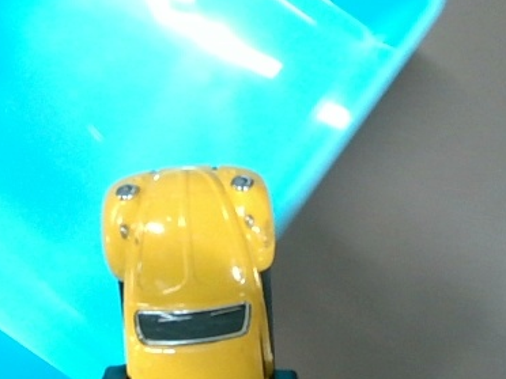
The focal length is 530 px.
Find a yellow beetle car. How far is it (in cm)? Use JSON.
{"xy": [189, 232], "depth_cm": 13.8}
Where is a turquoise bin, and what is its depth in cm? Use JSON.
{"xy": [10, 48], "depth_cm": 34.3}
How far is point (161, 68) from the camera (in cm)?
33.6
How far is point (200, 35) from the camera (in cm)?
33.0
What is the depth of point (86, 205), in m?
0.35
